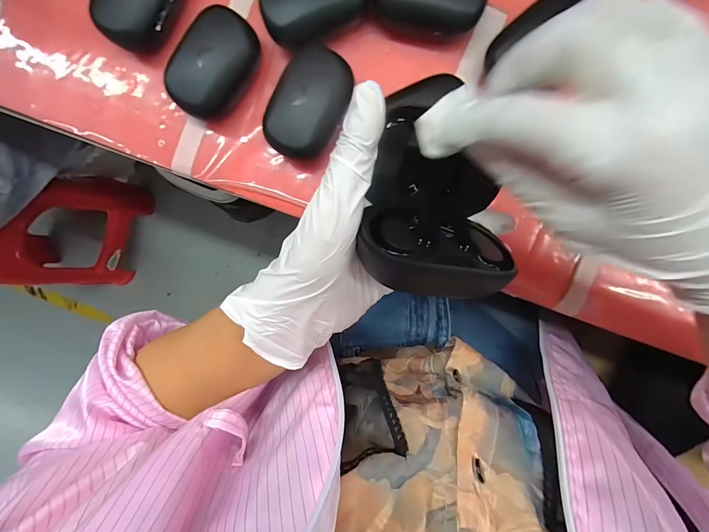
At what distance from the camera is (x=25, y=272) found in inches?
33.33

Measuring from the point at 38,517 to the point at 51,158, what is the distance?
3.026 ft

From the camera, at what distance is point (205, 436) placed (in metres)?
0.170

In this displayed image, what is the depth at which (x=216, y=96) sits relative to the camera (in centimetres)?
26.4

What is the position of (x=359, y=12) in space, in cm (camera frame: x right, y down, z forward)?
(0.4, -20.3, 25.6)

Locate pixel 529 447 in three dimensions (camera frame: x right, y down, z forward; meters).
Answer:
(0.097, 0.101, 0.178)

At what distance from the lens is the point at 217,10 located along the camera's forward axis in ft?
0.820

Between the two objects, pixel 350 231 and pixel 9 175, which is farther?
pixel 9 175

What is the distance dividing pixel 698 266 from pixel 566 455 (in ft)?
0.395

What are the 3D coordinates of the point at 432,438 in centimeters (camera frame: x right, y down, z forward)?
(4.0, 8.7, 16.2)

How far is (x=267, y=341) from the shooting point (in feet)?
0.582

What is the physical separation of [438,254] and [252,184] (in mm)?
208

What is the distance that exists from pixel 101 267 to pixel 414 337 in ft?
3.727

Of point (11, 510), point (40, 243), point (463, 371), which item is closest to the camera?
point (11, 510)

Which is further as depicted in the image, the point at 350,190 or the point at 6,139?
the point at 6,139

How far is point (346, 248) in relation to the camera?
0.517ft

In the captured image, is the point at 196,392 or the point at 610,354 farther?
the point at 610,354

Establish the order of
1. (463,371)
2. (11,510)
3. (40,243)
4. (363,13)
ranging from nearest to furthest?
1. (11,510)
2. (463,371)
3. (363,13)
4. (40,243)

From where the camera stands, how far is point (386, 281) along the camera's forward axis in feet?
0.532

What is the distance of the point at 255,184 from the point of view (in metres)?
0.298

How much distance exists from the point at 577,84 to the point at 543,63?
0.046 feet

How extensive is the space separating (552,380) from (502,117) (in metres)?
0.204

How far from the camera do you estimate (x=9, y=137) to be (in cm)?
66.7
